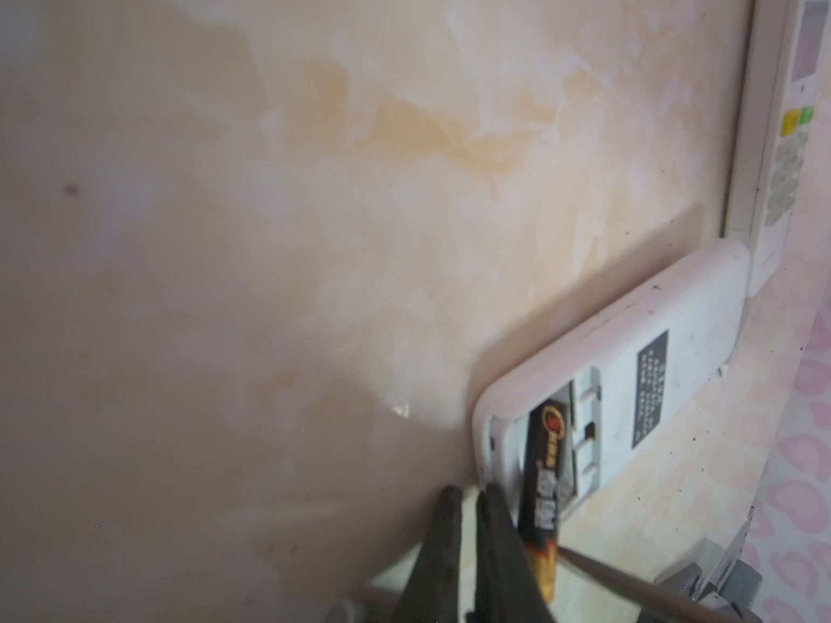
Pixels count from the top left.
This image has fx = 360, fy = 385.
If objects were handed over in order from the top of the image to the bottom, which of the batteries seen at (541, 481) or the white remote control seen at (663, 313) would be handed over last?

The batteries.

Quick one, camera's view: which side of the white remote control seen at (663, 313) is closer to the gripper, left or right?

Left.

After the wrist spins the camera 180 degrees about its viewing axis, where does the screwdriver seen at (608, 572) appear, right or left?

Left.

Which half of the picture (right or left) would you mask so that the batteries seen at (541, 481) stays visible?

Left.

